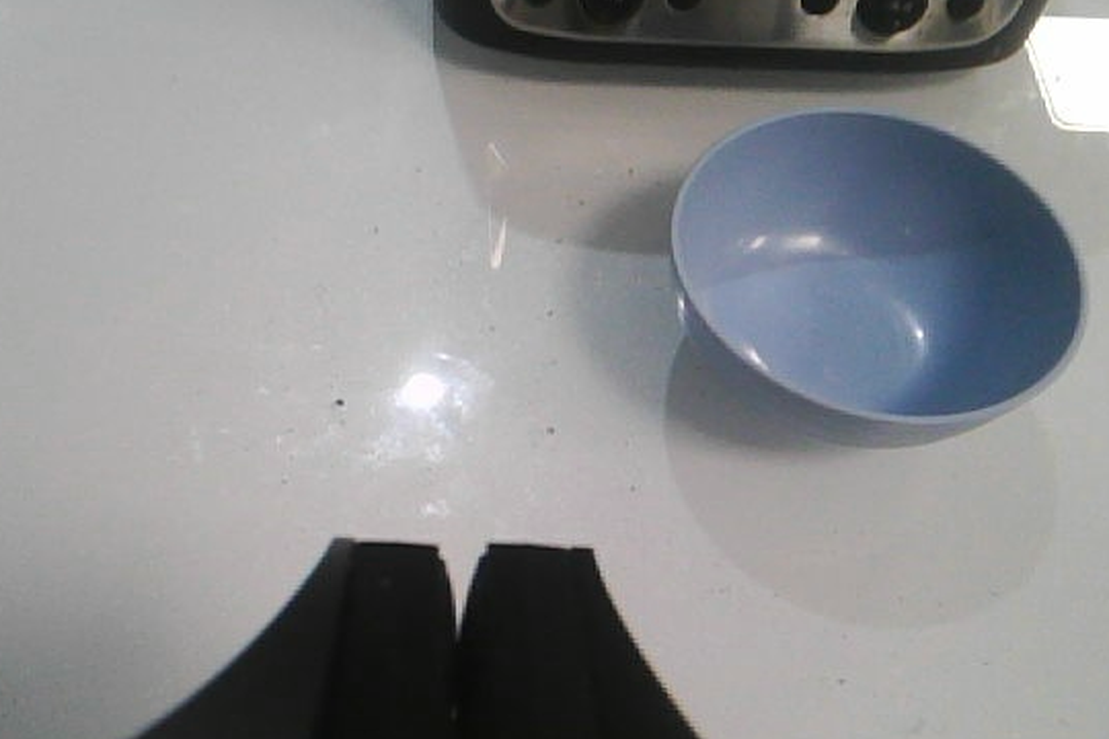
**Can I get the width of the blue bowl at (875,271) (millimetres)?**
133mm

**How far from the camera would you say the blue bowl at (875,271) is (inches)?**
15.6in

